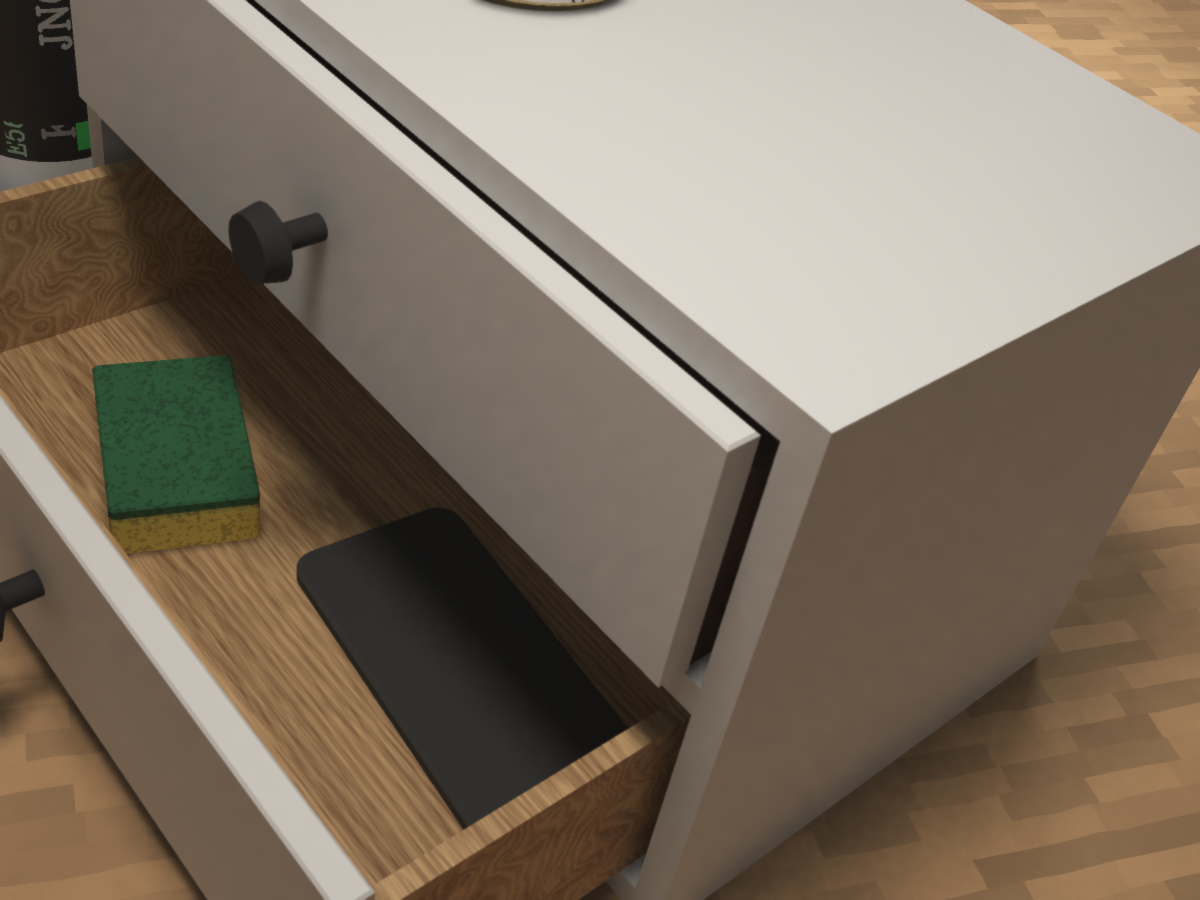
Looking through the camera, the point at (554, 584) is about 605 mm away.
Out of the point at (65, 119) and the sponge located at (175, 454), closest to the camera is the sponge located at (175, 454).
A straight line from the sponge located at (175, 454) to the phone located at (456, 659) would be 146 mm long.
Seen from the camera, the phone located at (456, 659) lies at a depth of 557 mm.
